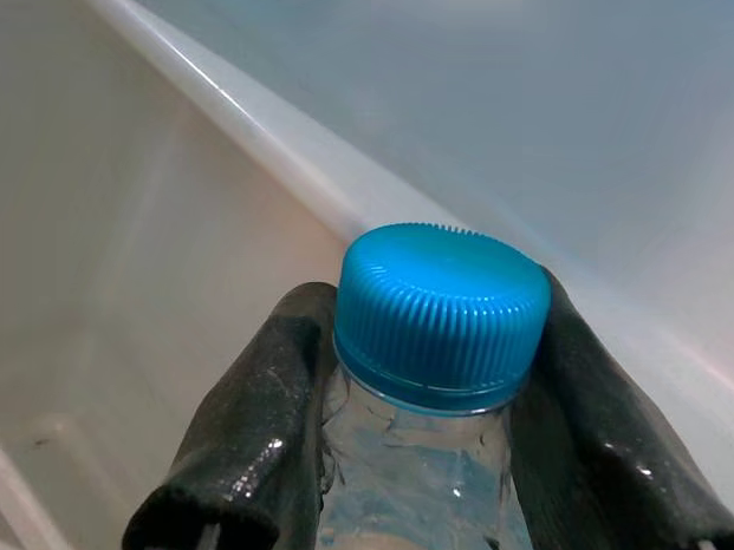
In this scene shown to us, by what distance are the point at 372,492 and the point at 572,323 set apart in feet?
0.142

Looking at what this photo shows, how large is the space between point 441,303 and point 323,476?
0.040 metres

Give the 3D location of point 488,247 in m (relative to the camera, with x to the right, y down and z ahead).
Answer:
(0.020, -0.004, 0.077)

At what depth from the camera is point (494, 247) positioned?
3.04 inches

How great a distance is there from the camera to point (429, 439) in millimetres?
72

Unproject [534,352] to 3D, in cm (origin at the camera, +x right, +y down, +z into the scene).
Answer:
(2.4, 1.1, 7.0)

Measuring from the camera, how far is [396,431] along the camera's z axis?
2.82 inches

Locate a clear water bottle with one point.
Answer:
[433, 467]

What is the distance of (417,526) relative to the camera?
0.085 meters

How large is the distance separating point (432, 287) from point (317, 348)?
19mm

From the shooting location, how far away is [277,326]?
73 millimetres

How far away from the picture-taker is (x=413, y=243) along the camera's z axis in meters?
0.075

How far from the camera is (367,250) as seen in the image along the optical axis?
0.072 metres

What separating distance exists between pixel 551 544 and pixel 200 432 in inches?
2.00

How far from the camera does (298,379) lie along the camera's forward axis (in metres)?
0.064
